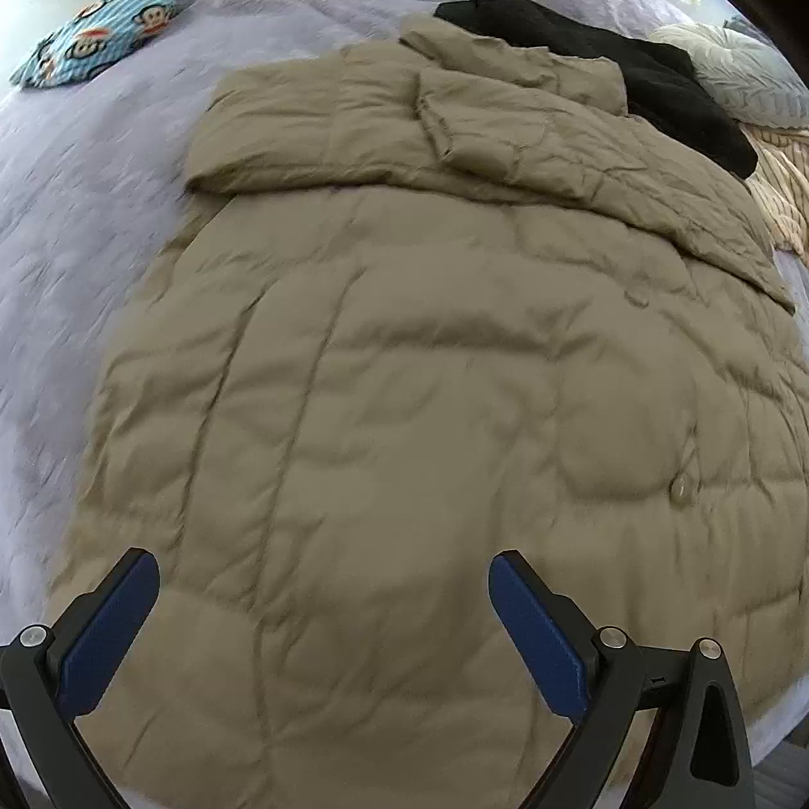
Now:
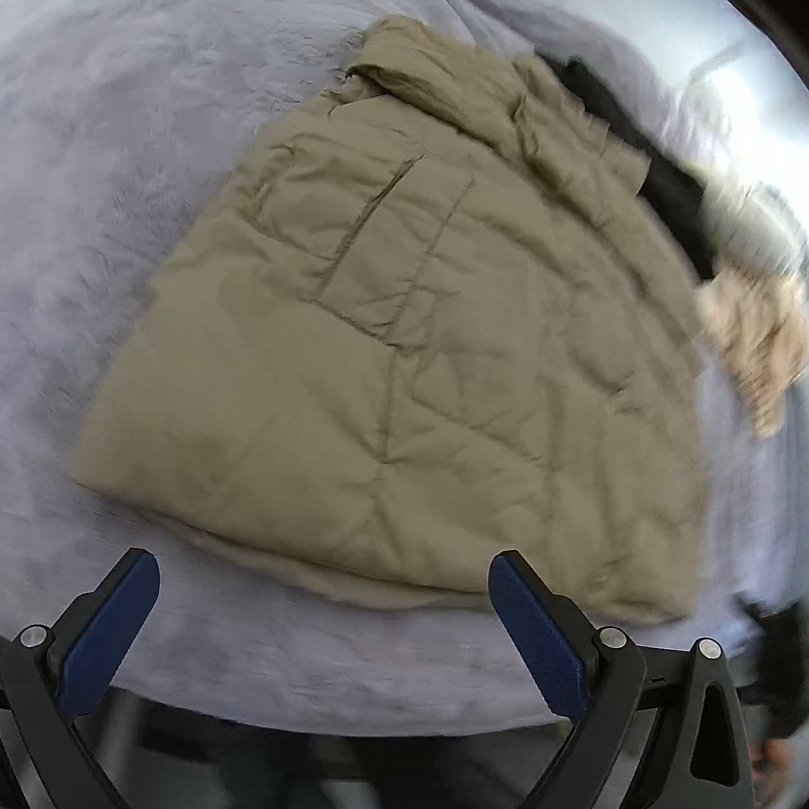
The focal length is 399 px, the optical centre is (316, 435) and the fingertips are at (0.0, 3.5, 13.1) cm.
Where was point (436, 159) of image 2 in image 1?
[295, 268]
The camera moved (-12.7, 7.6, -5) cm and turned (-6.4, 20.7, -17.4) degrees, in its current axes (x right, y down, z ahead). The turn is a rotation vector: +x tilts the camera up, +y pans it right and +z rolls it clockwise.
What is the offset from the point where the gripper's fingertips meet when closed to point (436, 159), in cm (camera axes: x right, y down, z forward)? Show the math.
Match in image 1: (295, 268)
Lens distortion: too large to triangulate
Estimated depth ≈ 21.7 cm
Right of the camera ≈ 8.2 cm
Down from the camera ≈ -19.0 cm
From the fingertips = (right, down, depth) - fingertips = (8.2, -19.0, 21.7) - (0.0, 3.5, 13.1) = (8.2, -22.5, 8.6) cm
Would closing now pinch that exact spot? no
